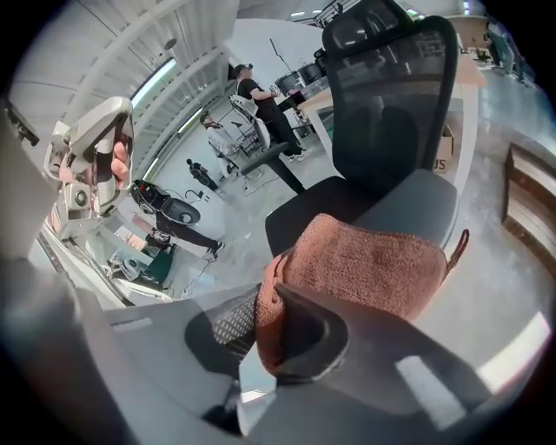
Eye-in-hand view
What is the distance between the camera and pixel (340,202)? Answer: About 21.2 inches.
What's the camera depth reading for pixel (381,128)? Answer: About 12.1 inches.
Looking at this photo, what's the depth of pixel (221,235)? Answer: About 86.2 inches.
Is pixel (363,150) located more distant from the camera compared to pixel (337,160)? True or false? Answer: False.
Which object, pixel (302,135) or pixel (258,124), has more distance to the camera? Answer: Pixel (302,135).
how far between pixel (340,202) and pixel (381,128) Answer: About 12.9 inches.
